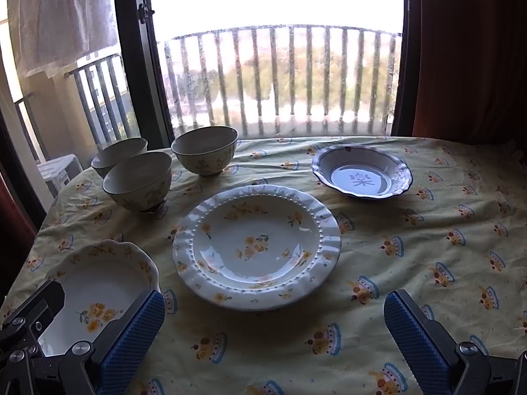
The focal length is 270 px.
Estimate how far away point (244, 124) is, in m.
0.788
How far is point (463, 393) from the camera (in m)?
0.044
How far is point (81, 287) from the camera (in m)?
0.285
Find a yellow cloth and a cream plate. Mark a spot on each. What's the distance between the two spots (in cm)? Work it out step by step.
Yellow cloth: at (475, 234), depth ≈ 33.4 cm
Cream plate: at (255, 248), depth ≈ 33.7 cm
Gap in the image plane ≈ 34.6 cm
Depth gap = 33.7 − 33.4 = 0.3 cm
Distance = √(gap in the image plane² + depth gap²) = √(34.6² + 0.3²) = 34.6 cm
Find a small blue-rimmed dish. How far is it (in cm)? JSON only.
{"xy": [360, 171], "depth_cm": 46.6}
